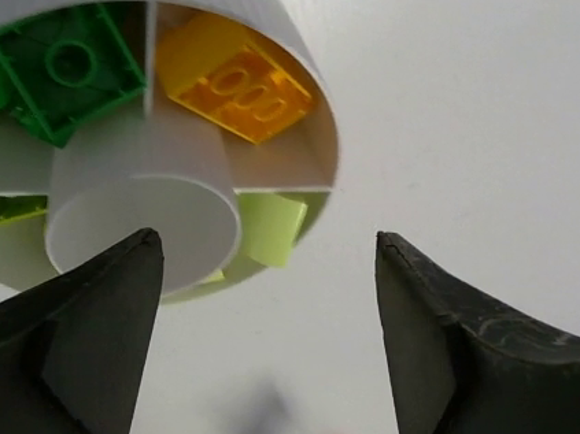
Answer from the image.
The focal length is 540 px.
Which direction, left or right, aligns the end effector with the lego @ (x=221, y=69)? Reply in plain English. The lego @ (x=221, y=69) lies to the gripper's left.
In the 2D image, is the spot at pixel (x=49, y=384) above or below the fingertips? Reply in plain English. The spot at pixel (x=49, y=384) appears below the fingertips in the 2D image.
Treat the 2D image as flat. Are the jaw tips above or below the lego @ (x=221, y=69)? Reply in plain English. In the 2D image, the jaw tips are below the lego @ (x=221, y=69).
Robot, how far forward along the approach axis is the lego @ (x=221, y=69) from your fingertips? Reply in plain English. The along-axis distance from the fingertips to the lego @ (x=221, y=69) works out to 5.6 cm.
